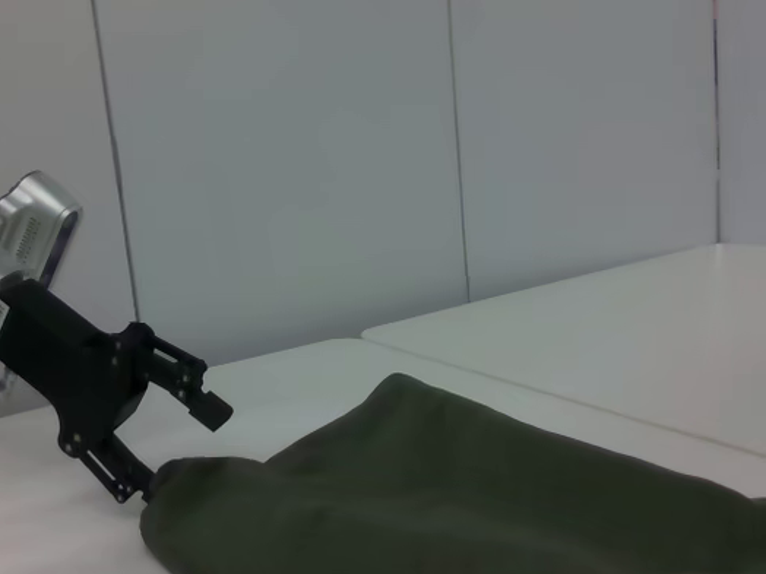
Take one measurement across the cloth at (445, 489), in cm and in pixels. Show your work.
True size ≈ 32.1 cm
Edge pixels: (157, 489), (728, 489)
Apparent size = 728 − 157 = 571 px
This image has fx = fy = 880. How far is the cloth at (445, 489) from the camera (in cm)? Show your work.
Depth = focal length × true size / apparent size = 880 × 32.1 / 571 = 49.5 cm
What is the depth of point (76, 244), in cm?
85.4
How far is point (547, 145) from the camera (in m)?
1.066
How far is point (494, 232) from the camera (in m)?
1.055
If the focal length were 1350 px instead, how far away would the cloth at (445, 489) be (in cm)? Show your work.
Depth = focal length × true size / apparent size = 1350 × 32.1 / 571 = 75.9 cm
